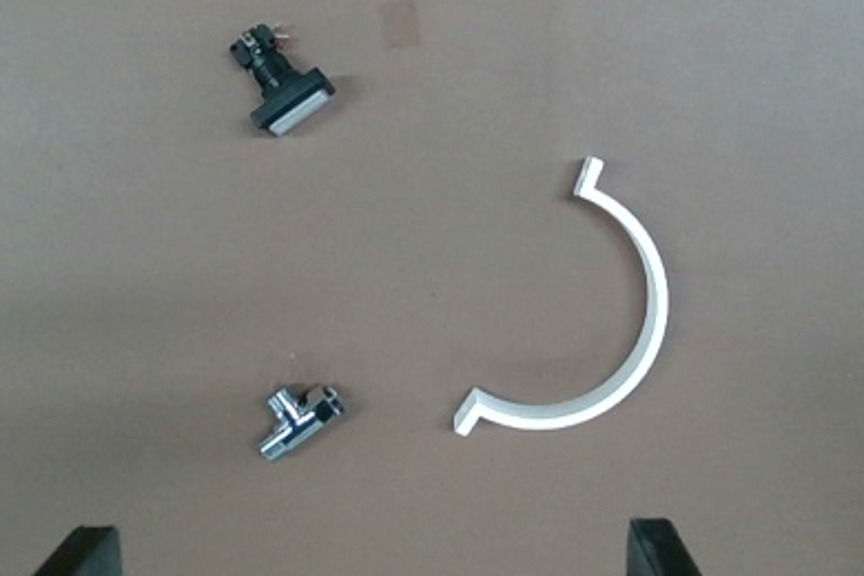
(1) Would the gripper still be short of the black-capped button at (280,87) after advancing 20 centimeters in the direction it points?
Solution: yes
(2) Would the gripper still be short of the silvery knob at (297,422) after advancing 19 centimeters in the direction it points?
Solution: yes
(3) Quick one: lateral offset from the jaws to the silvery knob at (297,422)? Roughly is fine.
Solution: 8 centimeters left
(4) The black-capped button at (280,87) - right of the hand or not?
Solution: no
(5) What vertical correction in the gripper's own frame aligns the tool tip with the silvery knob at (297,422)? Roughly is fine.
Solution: 10 centimeters down
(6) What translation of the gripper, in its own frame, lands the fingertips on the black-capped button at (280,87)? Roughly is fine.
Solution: 8 centimeters left, 11 centimeters up, 37 centimeters forward
